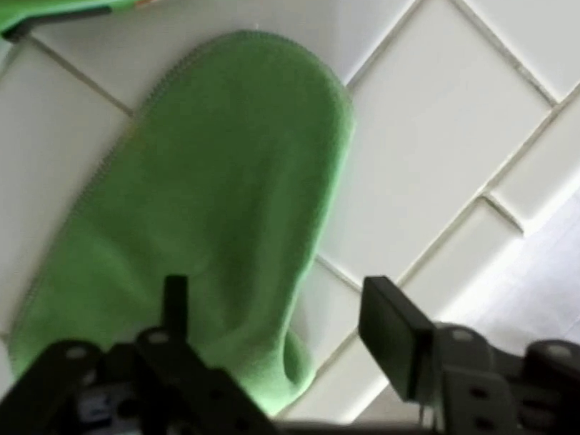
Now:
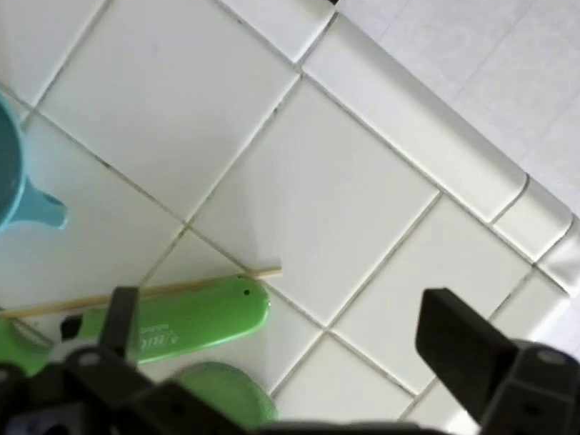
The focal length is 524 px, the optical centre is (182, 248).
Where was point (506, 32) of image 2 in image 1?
out of view
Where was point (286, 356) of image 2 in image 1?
[365, 29]
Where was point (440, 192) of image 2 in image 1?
out of view
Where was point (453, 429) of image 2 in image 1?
out of view
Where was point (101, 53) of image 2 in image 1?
out of view
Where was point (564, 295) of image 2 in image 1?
out of view
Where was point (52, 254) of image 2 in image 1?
out of view
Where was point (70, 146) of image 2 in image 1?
out of view
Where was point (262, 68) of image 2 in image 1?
out of view
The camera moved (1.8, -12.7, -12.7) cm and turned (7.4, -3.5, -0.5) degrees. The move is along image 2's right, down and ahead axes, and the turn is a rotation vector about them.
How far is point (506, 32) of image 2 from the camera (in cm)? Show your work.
Same point in image 1: out of view, so can't triangulate
Depth by eye ≈ 105.2 cm
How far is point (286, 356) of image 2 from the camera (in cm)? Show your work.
Same point in image 1: (365, 29)
Lens distortion: small
Without the rotation = (365, 29) rotated by (-7.4, 3.5, 0.5) degrees = (394, 102)
Parallax in y = 102 − 356 = -254 px
Pixels from centre = 102 − 248 = -146 px
Depth = (focal length × move down − pixels from centre × move ahead) / parallax = (524 × (-12.7) − (-146) × (-12.7)) / (-254) = (-6654.8 − 1854.2) / (-254) = -8509 / (-254) = 33.5 cm
